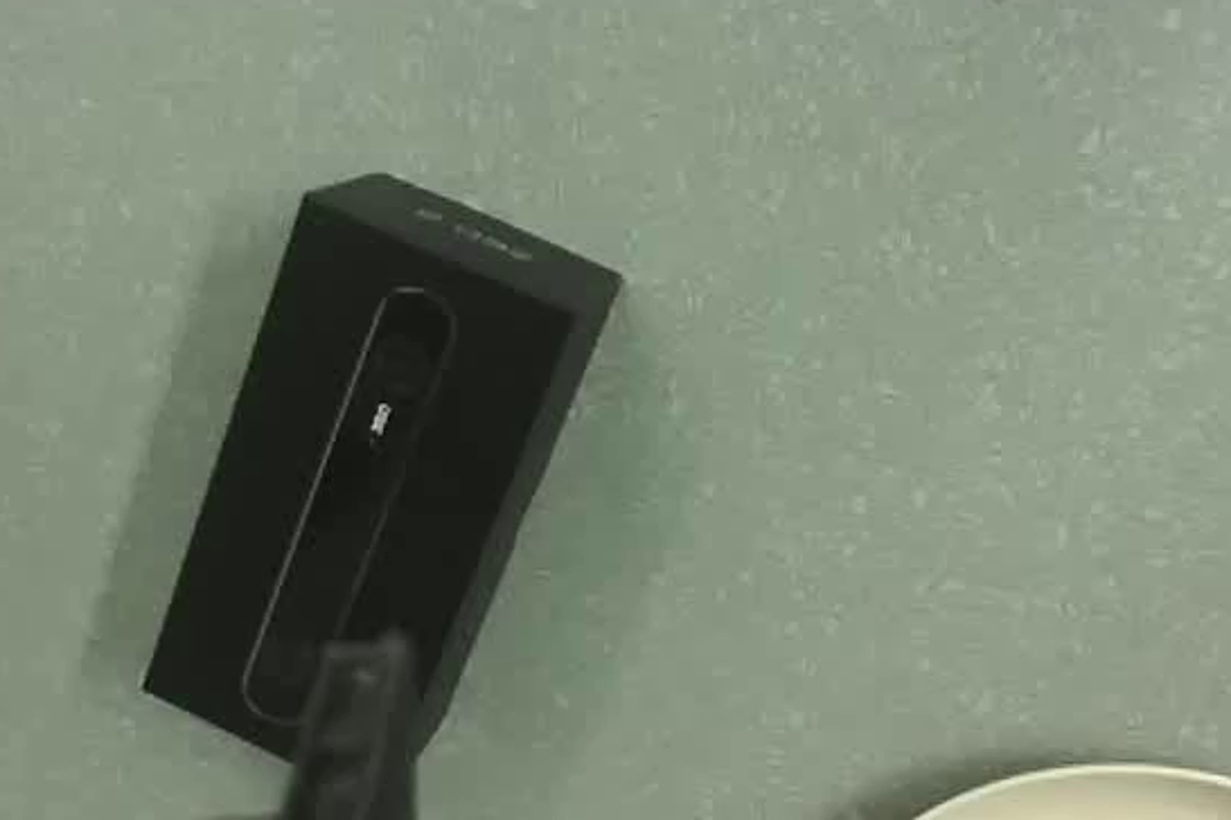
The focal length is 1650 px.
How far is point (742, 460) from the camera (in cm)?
61.7
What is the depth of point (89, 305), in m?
0.677
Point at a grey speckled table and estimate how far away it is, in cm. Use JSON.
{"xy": [988, 246], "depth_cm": 57.2}
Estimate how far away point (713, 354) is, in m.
0.609
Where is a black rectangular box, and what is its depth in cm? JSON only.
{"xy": [382, 449], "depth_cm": 57.4}
